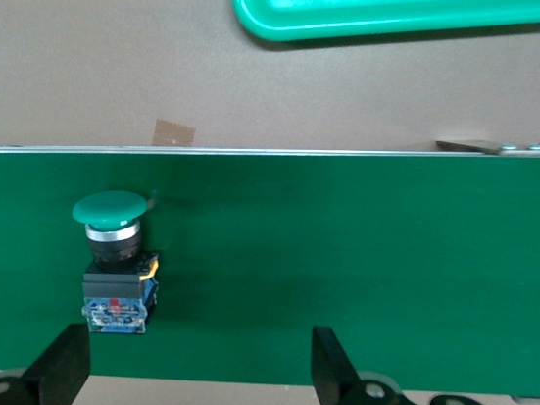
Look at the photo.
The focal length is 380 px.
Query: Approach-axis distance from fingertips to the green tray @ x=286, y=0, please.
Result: 4.3 inches
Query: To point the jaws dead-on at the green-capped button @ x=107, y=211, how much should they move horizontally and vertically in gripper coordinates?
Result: left by 2.1 inches / up by 1.9 inches
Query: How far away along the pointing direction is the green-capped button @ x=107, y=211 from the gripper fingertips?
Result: 1.7 inches
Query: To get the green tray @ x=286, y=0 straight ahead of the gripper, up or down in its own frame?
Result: up
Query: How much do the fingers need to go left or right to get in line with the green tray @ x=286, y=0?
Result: right by 2.0 inches
